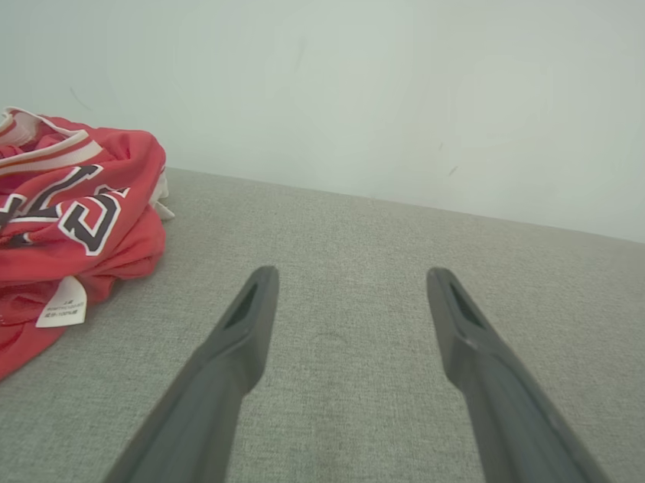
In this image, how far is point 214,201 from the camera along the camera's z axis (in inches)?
14.77

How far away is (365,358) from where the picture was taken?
0.22 metres

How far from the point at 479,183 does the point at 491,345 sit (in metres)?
0.61

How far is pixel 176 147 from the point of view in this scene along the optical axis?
0.61 meters

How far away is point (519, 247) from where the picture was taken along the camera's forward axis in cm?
38.4

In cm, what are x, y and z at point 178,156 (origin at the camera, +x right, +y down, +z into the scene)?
(-23.0, -13.7, 61.3)

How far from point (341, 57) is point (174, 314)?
0.45 m

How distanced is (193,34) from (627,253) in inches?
25.09

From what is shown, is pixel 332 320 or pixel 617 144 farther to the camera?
pixel 617 144

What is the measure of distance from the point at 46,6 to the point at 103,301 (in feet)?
1.67

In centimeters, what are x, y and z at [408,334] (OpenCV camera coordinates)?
(5.8, 6.3, 24.4)

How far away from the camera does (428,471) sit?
0.17 meters

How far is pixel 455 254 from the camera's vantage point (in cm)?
34.5

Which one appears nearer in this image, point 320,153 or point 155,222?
point 155,222

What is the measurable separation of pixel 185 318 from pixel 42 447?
95 mm

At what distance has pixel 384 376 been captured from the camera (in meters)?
0.21

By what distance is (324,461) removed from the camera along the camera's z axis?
0.17m

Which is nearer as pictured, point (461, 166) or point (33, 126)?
point (33, 126)

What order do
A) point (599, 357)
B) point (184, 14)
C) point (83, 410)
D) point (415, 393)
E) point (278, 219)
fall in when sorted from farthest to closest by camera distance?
point (184, 14)
point (278, 219)
point (599, 357)
point (415, 393)
point (83, 410)

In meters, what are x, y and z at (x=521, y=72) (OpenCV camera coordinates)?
(0.298, -0.253, 0.548)

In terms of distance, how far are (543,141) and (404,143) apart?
0.23 meters

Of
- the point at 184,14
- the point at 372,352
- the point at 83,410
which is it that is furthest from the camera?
the point at 184,14

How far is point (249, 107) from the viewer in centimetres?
57.7
